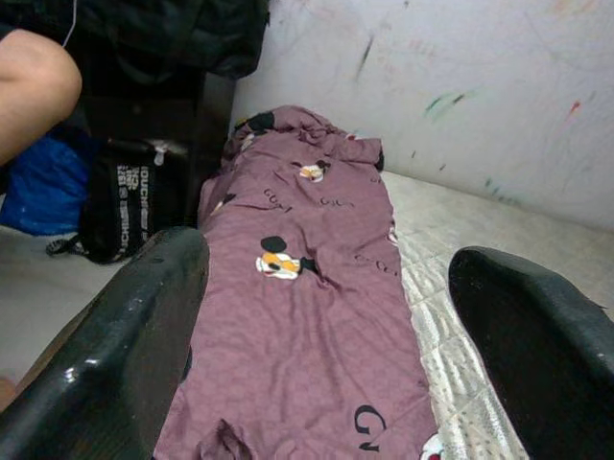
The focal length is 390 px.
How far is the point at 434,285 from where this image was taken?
0.853 metres

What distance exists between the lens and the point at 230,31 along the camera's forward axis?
0.968 meters

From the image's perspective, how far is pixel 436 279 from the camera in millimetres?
875

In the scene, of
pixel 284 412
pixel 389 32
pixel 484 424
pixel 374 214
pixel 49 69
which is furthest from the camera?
pixel 389 32

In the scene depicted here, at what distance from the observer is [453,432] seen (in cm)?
54.7

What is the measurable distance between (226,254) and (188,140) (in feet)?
1.562

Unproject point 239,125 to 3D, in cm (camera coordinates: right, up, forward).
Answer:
(-24.4, 35.3, 133.4)

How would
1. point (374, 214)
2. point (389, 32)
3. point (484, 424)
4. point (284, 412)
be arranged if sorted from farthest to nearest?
point (389, 32), point (374, 214), point (484, 424), point (284, 412)

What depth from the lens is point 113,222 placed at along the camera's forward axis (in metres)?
1.150

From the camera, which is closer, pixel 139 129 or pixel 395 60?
pixel 139 129

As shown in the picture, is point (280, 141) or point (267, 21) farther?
point (280, 141)

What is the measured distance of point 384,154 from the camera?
141.5 cm

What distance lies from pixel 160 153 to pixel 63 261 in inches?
17.36

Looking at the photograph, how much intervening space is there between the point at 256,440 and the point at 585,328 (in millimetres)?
394

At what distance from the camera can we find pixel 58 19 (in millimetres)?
890

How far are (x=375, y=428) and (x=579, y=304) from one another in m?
0.485

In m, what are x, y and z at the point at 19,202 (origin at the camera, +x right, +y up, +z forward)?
(-0.901, 0.081, 1.208)

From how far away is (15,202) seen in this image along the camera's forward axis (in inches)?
47.50

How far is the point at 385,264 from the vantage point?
0.824 metres

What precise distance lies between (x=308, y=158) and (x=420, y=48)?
50.2 cm

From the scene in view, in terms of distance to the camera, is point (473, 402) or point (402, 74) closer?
point (473, 402)

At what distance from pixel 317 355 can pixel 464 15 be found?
3.641 feet

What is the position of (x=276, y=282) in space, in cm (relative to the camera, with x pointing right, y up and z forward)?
(-6.1, -9.5, 70.0)
